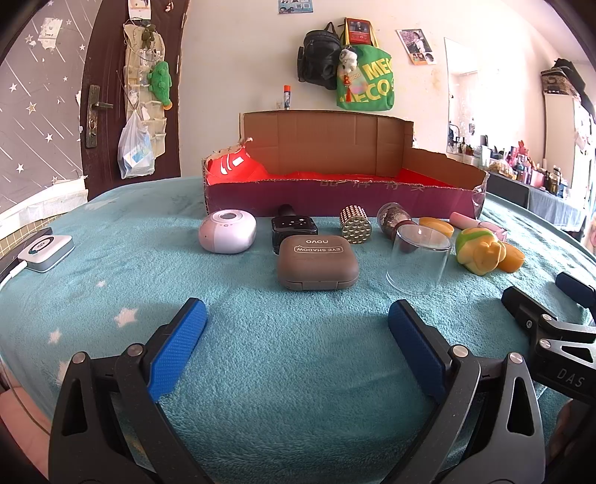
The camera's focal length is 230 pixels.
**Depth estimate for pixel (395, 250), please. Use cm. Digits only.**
13.2

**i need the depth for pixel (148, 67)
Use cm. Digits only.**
71.9

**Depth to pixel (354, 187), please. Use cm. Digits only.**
22.0

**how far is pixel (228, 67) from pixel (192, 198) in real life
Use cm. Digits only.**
123.5

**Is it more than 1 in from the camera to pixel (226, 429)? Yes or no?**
yes

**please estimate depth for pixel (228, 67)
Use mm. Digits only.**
1060

